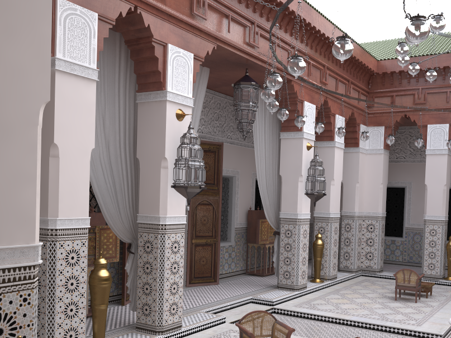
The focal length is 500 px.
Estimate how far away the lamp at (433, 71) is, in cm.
355.1
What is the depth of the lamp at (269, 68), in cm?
268.0
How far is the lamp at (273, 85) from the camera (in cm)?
299.5
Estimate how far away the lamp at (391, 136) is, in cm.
446.2
